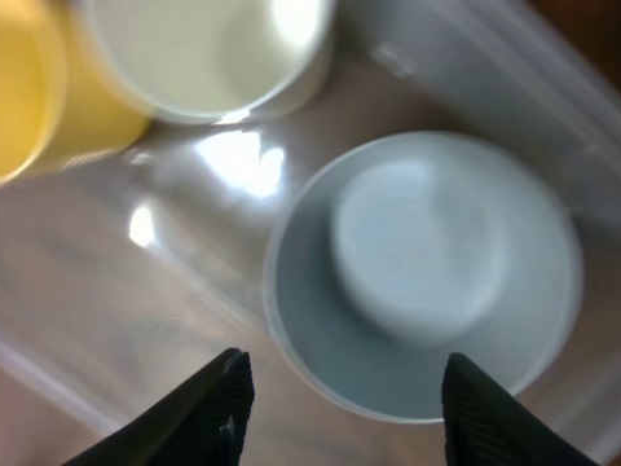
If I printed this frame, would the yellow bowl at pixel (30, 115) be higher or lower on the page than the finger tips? higher
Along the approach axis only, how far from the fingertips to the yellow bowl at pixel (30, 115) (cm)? about 10.5 cm
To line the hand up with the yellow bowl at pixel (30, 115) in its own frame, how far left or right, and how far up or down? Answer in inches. 5.1 in left / 1.7 in up
